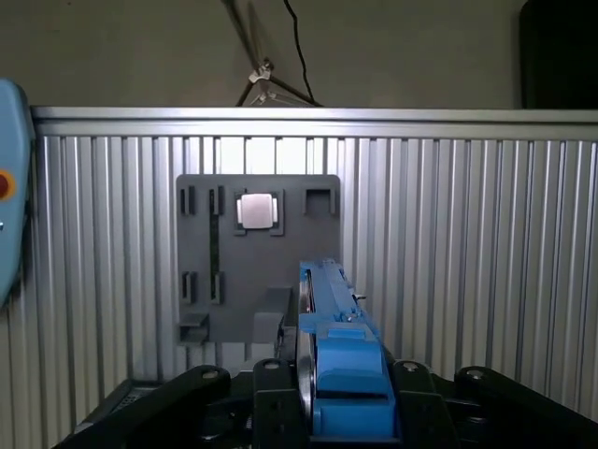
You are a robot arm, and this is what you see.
- What distance separates the disk at [305, 365] from the camera?
- 12.0 centimetres
- Which has more distance from the camera: the point at [25, 85] or the point at [140, 302]?
- the point at [25, 85]
- So which is further, the point at [206, 329] or the point at [286, 29]?
- the point at [286, 29]
- In three-dimensional space, how far apart are the point at [286, 29] and the disk at [305, 365]?
- 131.8 centimetres
- Could you estimate how far the point at [530, 78] is from the camera?
- 115.7 centimetres
- Let me check the distance from the point at [206, 329] to the point at [530, 78].
- 125.1 centimetres
